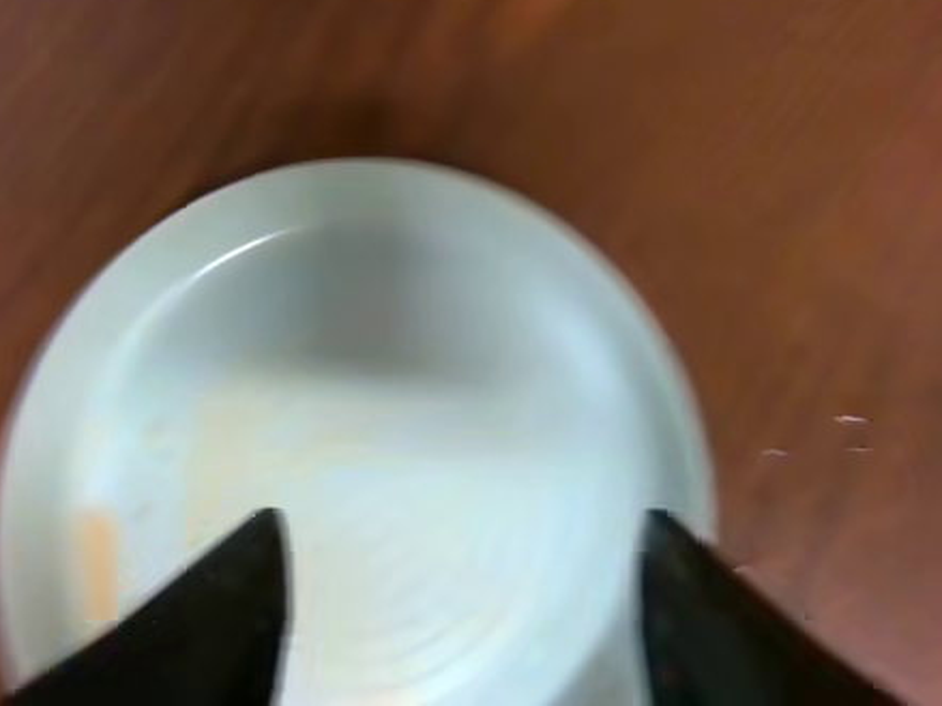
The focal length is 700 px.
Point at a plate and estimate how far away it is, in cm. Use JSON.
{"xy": [359, 353], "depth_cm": 20.5}
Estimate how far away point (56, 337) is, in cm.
18.5
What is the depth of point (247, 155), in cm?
22.4
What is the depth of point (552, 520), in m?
0.194
